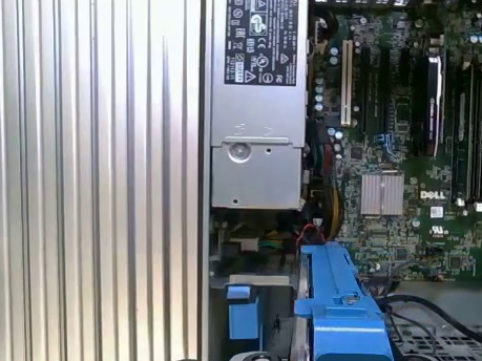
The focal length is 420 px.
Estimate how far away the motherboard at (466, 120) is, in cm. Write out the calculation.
Physical size ≈ 29.1 cm
Endpoints: (466, 6), (466, 279)
Apparent size = 279 - 6 = 273 px
Distance = focal length · physical size / apparent size = 420 · 29.1 / 273 = 44.8 cm
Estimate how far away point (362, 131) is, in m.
0.435
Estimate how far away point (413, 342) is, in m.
0.440
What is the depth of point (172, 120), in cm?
46.9
